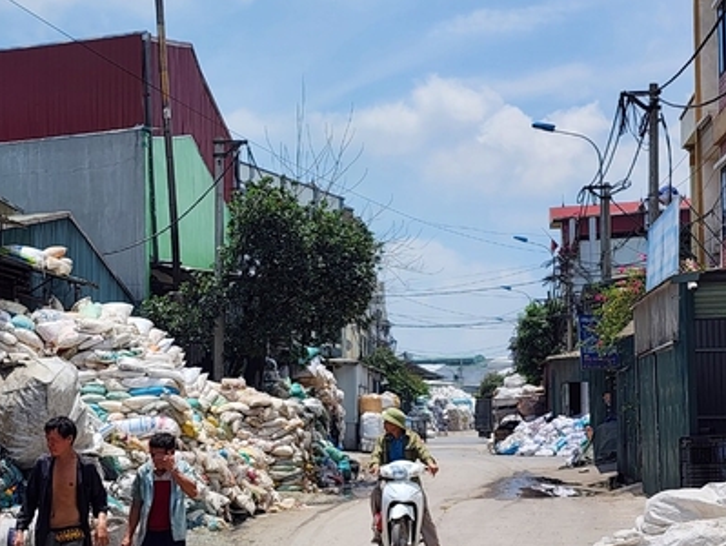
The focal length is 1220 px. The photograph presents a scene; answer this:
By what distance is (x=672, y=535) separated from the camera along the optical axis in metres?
11.1

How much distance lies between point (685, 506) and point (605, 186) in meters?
24.6

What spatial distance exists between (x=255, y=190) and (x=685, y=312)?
12.1 m

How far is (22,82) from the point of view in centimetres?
3210

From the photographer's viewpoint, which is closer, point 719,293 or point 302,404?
point 719,293

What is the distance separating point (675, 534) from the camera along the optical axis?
11118 mm

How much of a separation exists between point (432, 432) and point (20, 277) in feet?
187

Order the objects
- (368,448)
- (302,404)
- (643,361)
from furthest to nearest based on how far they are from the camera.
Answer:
(368,448) > (302,404) > (643,361)

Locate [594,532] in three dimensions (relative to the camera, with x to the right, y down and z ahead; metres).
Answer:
(2.70, 3.03, 14.31)

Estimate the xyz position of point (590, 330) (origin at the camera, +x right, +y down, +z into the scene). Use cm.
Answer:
(522, 133, 2839)

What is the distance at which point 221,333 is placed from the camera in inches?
1019

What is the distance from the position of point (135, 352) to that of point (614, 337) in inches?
475

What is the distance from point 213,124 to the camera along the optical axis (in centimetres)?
3860

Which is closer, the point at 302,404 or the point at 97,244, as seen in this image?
the point at 302,404

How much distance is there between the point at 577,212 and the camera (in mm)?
68020

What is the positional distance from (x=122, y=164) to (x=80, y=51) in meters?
4.36

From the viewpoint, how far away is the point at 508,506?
695 inches

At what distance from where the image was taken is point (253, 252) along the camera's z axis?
25706 millimetres

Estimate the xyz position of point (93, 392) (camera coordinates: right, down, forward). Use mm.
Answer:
(-3643, 1610, 16312)

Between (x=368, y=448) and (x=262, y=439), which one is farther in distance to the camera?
(x=368, y=448)

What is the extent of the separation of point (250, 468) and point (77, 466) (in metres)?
11.0

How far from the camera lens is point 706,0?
30443mm

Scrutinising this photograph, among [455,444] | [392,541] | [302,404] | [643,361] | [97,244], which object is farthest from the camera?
[455,444]
